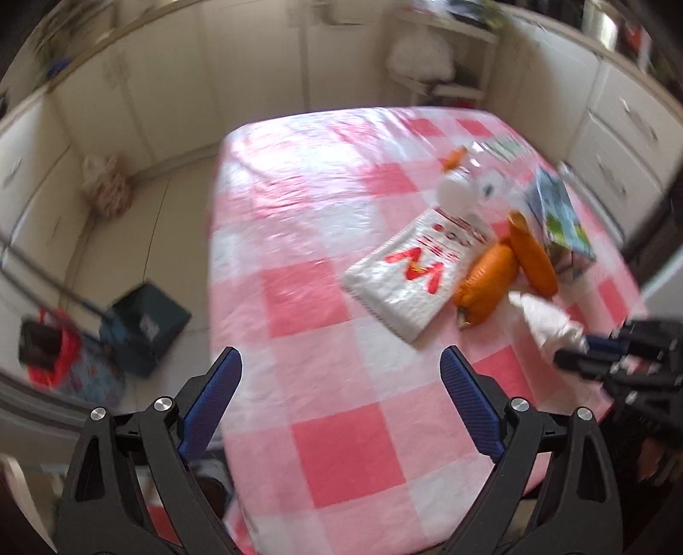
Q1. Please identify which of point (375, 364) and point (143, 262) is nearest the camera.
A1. point (375, 364)

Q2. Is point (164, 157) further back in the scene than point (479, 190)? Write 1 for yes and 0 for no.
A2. 1

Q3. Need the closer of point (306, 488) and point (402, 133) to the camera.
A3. point (306, 488)

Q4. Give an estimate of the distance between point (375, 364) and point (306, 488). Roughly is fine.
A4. approx. 9 centimeters

